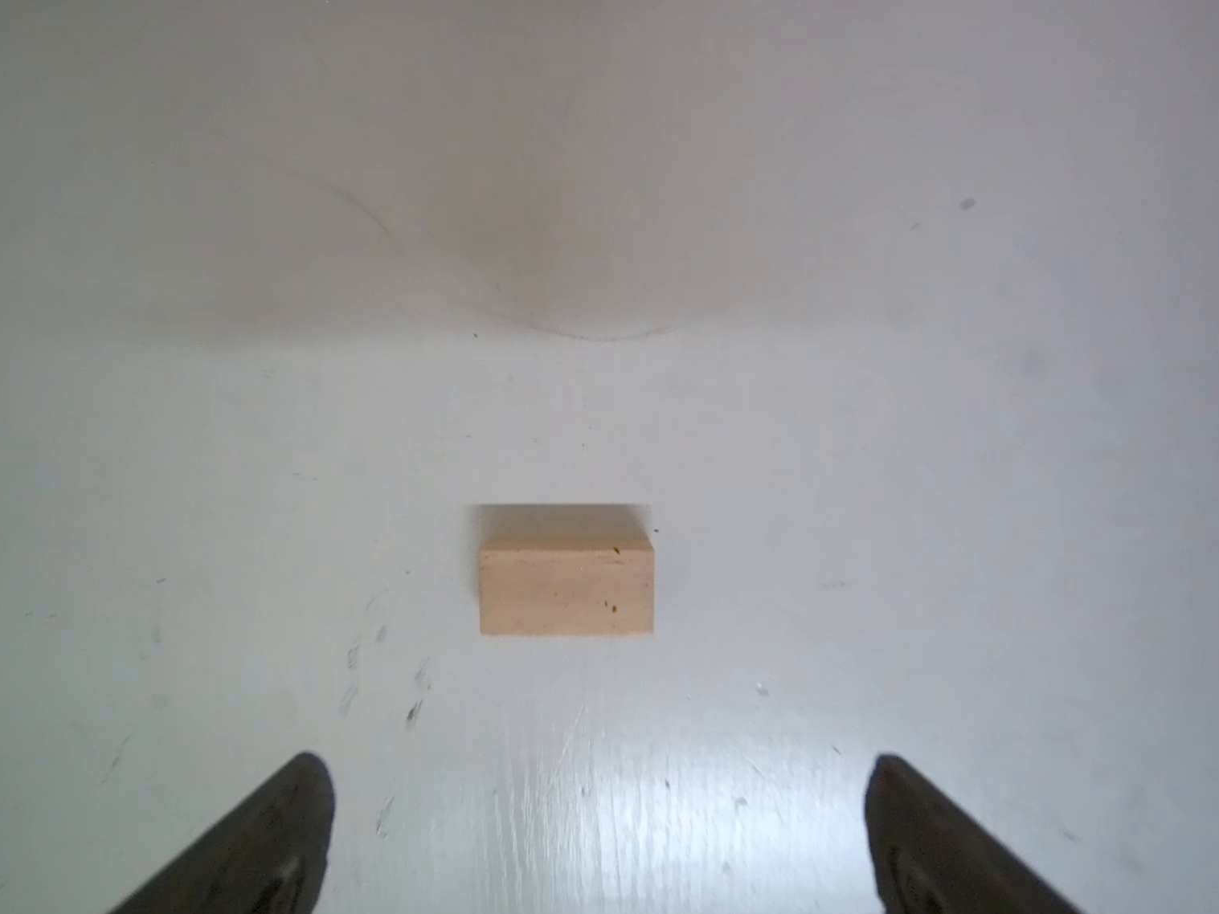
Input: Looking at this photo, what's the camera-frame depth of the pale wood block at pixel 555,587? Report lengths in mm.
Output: About 178 millimetres from the camera.
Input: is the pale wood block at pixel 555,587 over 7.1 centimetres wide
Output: No.
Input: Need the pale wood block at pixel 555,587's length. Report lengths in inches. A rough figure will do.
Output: 2 inches, roughly.
